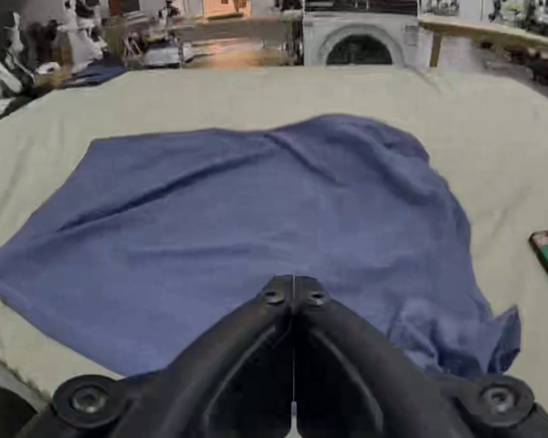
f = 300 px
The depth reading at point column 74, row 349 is 234 millimeters.
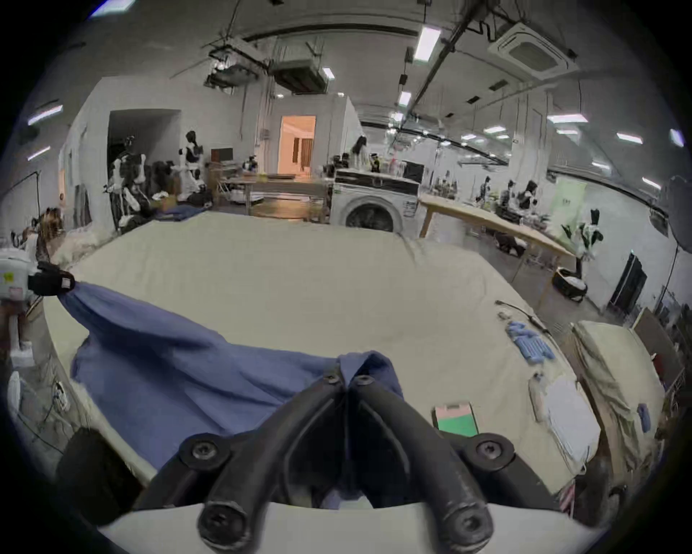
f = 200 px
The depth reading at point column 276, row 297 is 480 millimeters.
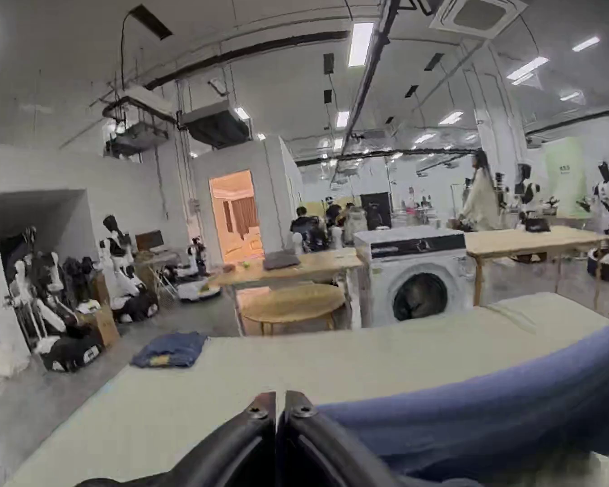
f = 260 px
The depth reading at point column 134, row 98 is 2990 millimeters.
